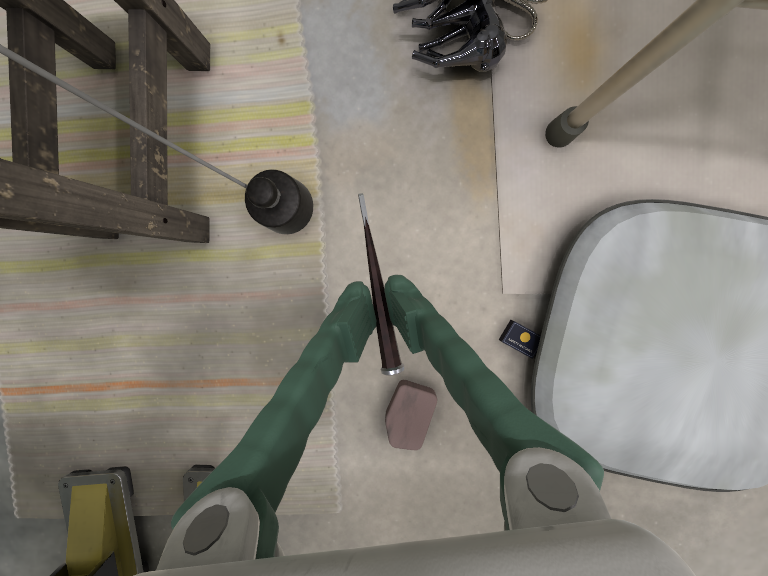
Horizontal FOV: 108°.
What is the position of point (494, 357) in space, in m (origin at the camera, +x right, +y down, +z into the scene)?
(0.169, 0.106, 0.432)

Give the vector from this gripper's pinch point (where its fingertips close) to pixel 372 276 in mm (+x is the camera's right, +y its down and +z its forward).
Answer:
(-5, -15, -3)

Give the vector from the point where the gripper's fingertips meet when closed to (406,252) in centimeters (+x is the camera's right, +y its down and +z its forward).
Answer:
(3.6, -6.2, 25.0)

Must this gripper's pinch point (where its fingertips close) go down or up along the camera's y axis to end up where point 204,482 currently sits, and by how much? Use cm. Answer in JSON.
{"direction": "down", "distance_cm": 4.4}

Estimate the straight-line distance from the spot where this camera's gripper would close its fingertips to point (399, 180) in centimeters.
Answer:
29.7

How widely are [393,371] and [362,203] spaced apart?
0.105 metres

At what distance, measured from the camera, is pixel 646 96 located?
39.6cm

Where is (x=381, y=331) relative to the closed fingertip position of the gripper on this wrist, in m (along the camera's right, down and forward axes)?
(0.001, 0.018, -0.004)

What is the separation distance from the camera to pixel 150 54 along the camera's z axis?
0.325 metres

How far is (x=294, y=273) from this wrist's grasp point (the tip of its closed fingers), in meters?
0.289

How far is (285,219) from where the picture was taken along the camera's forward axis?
375 millimetres

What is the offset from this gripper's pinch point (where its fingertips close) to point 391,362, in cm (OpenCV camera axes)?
(0.7, 3.7, -0.5)

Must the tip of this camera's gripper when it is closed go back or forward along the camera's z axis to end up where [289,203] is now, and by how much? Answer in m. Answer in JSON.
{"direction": "forward", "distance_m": 0.196}

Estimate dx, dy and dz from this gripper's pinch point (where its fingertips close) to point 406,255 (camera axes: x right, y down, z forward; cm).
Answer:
(3.6, -5.7, 25.1)

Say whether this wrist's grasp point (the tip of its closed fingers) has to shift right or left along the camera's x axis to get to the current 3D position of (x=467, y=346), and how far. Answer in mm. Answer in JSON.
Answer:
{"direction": "right", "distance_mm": 34}

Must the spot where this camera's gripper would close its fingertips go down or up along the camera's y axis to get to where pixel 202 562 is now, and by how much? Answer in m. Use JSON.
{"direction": "down", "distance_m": 0.048}

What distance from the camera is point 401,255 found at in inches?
16.83

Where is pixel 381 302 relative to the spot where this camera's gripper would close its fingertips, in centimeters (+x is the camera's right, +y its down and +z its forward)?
(0.1, 0.1, -0.4)
